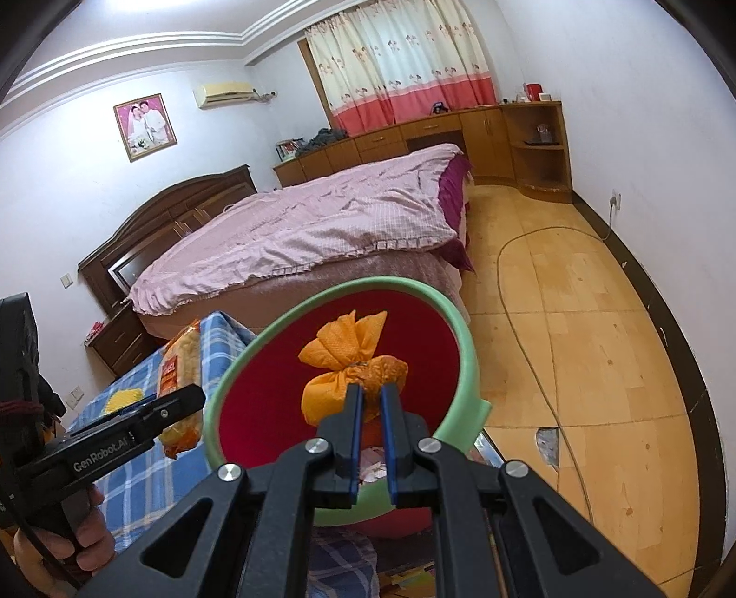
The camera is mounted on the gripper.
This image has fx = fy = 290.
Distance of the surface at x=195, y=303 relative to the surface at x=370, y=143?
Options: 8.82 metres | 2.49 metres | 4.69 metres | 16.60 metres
2.49 metres
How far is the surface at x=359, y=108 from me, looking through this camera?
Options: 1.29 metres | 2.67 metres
2.67 metres
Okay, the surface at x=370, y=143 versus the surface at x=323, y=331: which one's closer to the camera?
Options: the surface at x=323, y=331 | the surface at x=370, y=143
the surface at x=323, y=331
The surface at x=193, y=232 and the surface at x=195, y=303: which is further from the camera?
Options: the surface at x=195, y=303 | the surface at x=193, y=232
the surface at x=193, y=232
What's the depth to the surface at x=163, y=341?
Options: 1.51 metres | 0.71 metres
1.51 metres
